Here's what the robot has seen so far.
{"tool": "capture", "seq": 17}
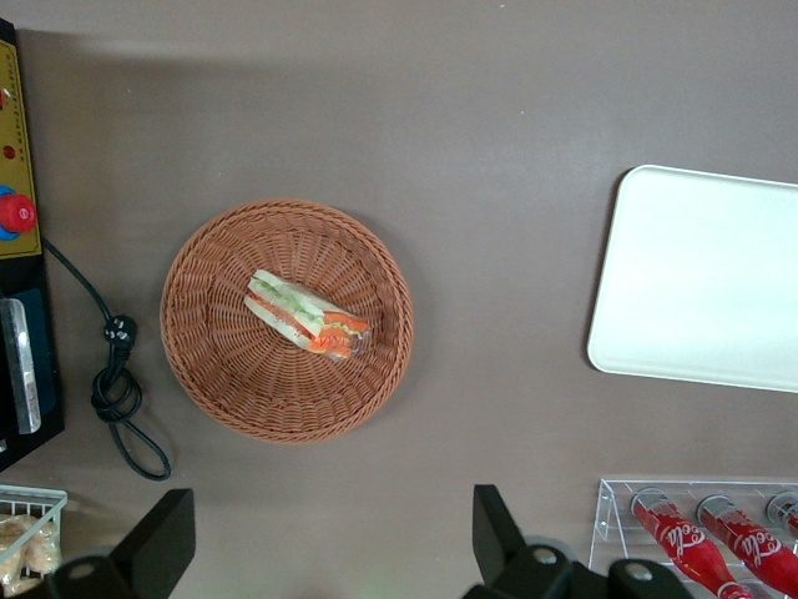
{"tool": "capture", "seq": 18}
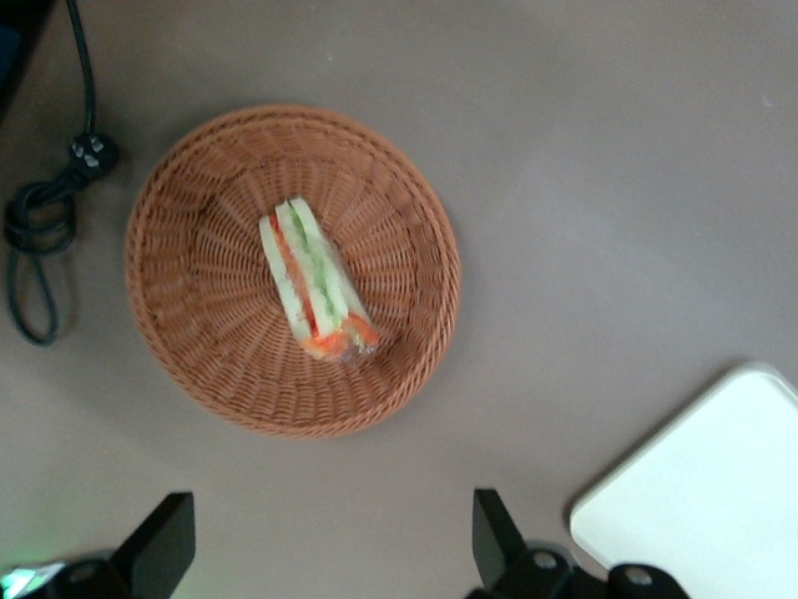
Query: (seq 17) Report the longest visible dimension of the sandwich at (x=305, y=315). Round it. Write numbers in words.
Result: Sixteen centimetres
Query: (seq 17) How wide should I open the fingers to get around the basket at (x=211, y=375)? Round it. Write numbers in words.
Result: Twenty-nine centimetres
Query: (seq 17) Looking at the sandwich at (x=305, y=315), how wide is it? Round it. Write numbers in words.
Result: Six centimetres
